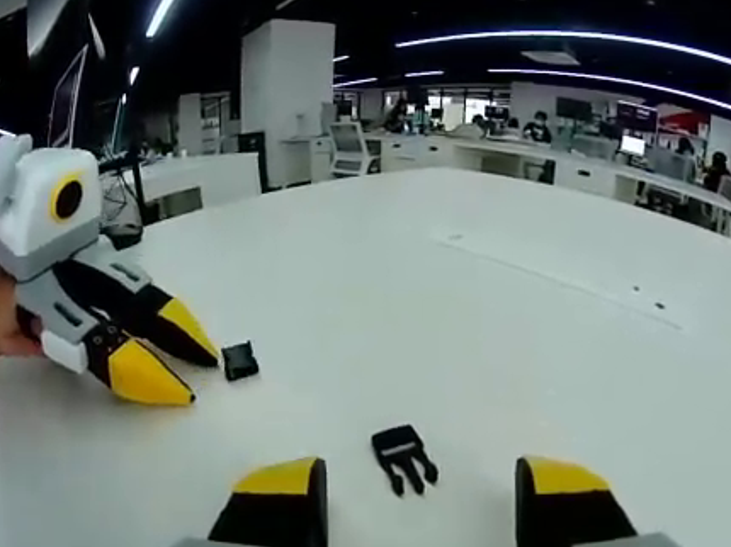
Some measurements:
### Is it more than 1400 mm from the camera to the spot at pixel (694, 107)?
yes

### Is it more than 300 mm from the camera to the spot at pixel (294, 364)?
no

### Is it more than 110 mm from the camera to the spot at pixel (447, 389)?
yes

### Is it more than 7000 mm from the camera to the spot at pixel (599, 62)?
no

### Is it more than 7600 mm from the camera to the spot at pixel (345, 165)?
no

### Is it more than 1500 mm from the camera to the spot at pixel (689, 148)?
yes

